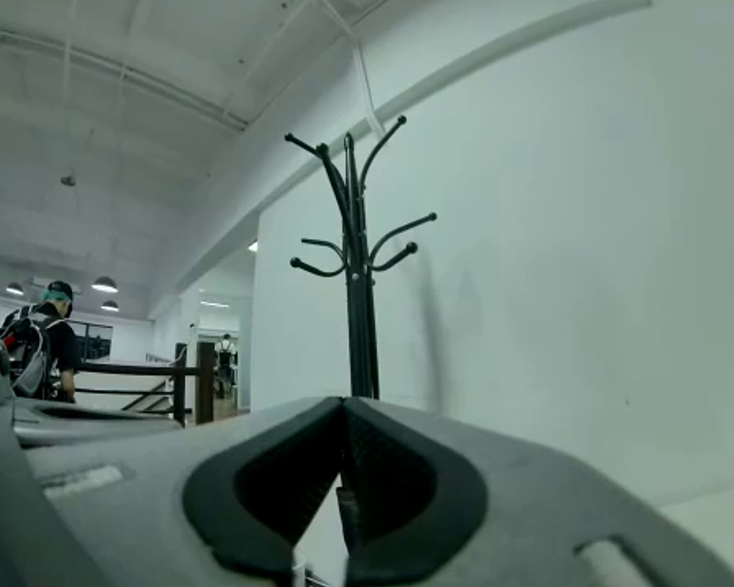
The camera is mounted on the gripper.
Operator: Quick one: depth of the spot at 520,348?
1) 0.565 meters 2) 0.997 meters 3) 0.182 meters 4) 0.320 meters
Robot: 1
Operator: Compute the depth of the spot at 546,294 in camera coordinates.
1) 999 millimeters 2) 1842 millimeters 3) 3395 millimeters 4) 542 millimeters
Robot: 4
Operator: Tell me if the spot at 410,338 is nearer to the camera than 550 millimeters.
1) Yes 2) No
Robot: 2
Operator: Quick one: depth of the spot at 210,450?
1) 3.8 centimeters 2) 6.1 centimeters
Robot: 2
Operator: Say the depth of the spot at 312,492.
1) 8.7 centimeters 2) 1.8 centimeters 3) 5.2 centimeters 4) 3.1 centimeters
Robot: 1
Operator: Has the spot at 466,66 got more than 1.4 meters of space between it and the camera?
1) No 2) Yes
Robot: 1
